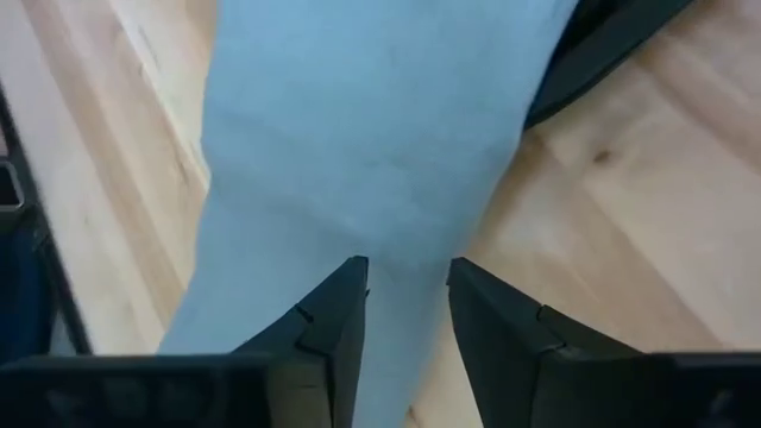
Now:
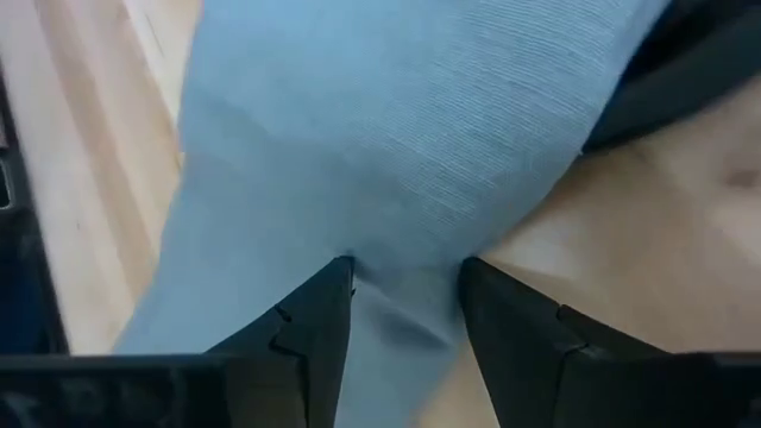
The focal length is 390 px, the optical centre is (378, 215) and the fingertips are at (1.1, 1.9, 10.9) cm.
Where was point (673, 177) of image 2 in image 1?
[559, 155]
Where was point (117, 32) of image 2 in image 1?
[111, 44]
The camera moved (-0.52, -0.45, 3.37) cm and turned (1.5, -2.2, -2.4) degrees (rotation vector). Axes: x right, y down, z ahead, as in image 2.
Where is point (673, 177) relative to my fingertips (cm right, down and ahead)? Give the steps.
In image 1: (559, 155)
Lens distortion: small
Corrected for the turn = (559, 155) rotated by (-1.5, 2.2, 2.4) degrees = (579, 172)
Disparity in x = 579 - 673 = -94 px
Pixels from centre = 579 - 378 = 201 px
Depth = (focal length · move right - pixels from centre · move ahead) / disparity = (390 · (-0.52) - 201 · 3.37) / (-94) = (-202.8 - 677.37) / (-94) = -880.17 / (-94) = 9.4 cm
Right of the camera = (x - centre x) · depth / focal length = (673 - 378) · 9.4 / 390 = 7.1 cm
Down from the camera = (y - centre y) · depth / focal length = (177 - 215) · 9.4 / 390 = -0.9 cm
Offset = (right, down, depth) - fingertips = (7.1, -0.9, 9.4) - (1.1, 1.9, 10.9) = (6.0, -2.8, -1.5) cm
Between the fingers? no
